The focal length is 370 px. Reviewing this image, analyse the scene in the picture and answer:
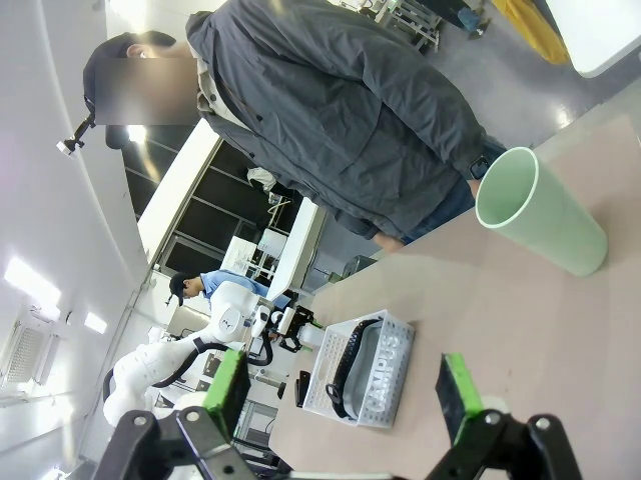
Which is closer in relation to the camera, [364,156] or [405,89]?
[405,89]

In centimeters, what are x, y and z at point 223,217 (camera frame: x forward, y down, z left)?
(534.7, -51.3, 135.2)

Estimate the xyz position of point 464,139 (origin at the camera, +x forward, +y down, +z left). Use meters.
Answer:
(0.582, -0.196, -0.262)

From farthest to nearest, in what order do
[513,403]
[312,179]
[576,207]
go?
[312,179] → [513,403] → [576,207]

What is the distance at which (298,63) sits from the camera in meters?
0.634

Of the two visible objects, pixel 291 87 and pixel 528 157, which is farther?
pixel 291 87

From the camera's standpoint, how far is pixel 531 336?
408 millimetres

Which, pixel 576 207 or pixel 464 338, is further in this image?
pixel 464 338

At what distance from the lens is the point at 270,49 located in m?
0.627

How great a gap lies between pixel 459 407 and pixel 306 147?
688 millimetres

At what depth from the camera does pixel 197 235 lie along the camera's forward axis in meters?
5.369

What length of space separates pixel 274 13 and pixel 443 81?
332mm

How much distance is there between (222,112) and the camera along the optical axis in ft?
2.549

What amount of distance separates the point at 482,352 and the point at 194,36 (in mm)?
826

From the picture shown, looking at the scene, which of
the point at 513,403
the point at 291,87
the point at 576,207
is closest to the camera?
the point at 576,207

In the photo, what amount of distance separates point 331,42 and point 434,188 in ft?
1.229

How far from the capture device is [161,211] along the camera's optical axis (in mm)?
5169

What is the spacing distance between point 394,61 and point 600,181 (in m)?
0.387

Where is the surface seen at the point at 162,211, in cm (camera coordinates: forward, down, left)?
(516.9, -60.6, 227.9)

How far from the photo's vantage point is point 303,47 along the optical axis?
596 mm

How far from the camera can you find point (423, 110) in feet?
1.918

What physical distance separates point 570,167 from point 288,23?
52.5 centimetres

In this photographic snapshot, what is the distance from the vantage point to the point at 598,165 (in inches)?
14.25
